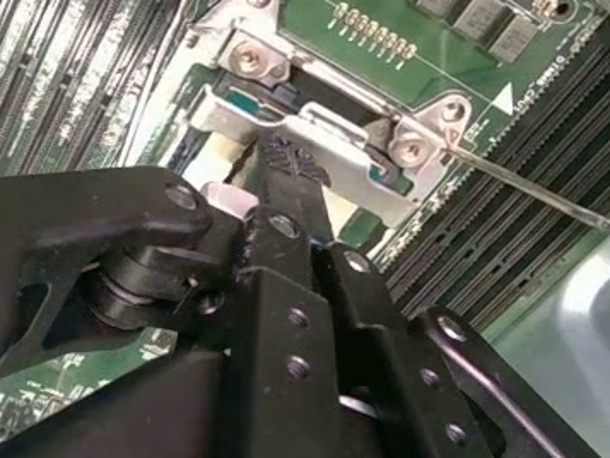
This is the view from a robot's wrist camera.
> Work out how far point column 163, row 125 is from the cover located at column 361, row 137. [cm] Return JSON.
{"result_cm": 4.8}
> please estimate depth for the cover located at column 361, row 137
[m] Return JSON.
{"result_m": 0.164}
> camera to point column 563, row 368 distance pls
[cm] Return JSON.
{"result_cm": 19.5}
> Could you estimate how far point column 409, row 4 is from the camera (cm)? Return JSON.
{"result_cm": 15.5}
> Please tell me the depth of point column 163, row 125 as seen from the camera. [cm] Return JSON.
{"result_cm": 16.4}
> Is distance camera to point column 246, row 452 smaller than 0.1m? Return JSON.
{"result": true}
